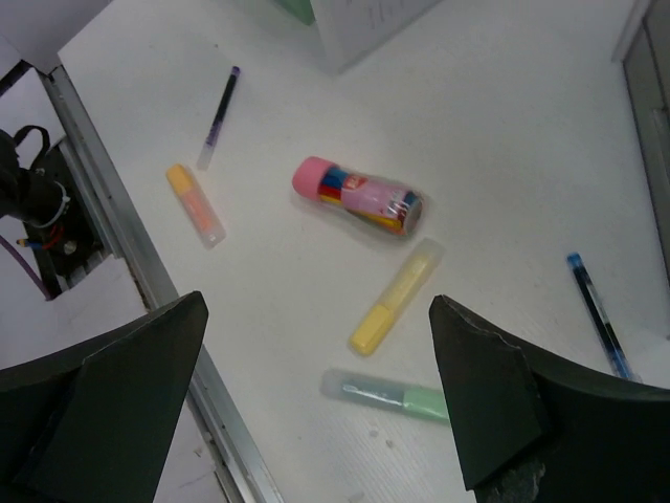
gripper-closest of the green highlighter @ (420,402) and the pink cap: The green highlighter
sideways alignment to the yellow highlighter @ (424,259): 8.5 centimetres right
axial distance tip to the yellow highlighter @ (424,259): 15.0 centimetres
